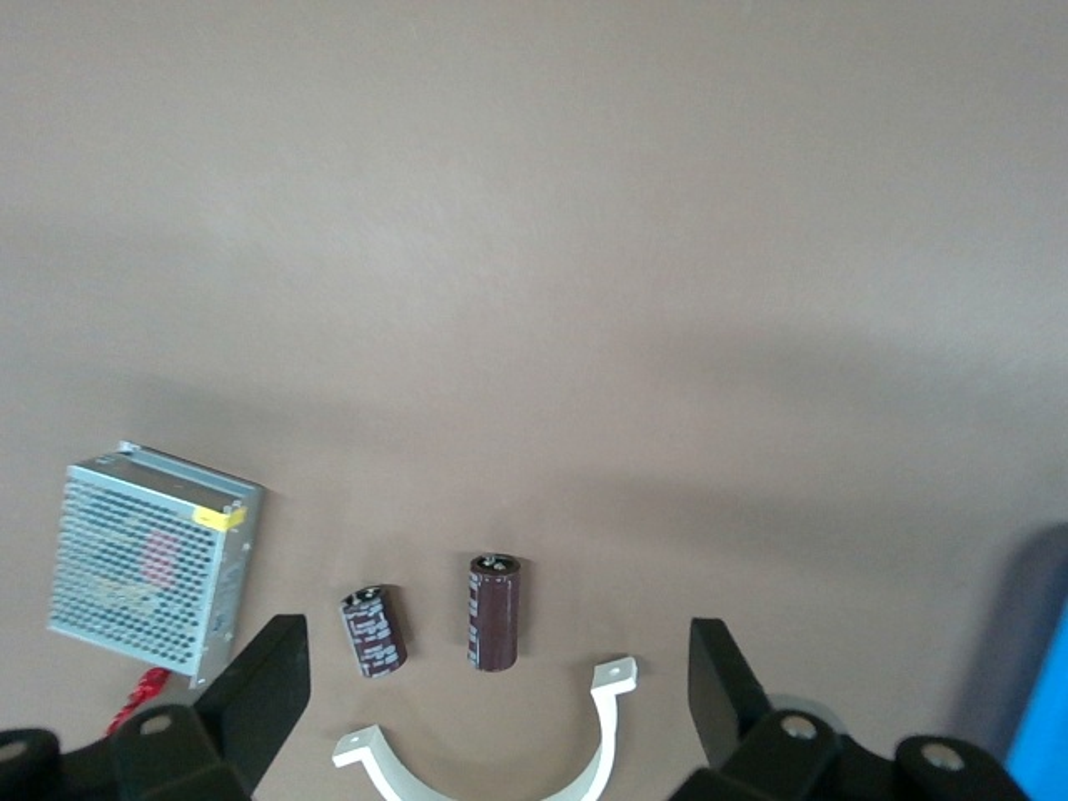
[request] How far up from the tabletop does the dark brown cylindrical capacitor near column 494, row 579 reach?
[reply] 26 mm
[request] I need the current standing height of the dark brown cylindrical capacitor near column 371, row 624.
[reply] 27 mm
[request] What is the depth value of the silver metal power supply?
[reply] 376 mm
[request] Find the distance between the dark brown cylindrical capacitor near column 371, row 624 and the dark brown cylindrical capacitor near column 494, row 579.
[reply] 81 mm
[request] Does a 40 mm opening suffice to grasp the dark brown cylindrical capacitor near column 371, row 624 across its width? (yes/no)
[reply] yes
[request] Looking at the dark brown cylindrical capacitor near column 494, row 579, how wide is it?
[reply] 28 mm
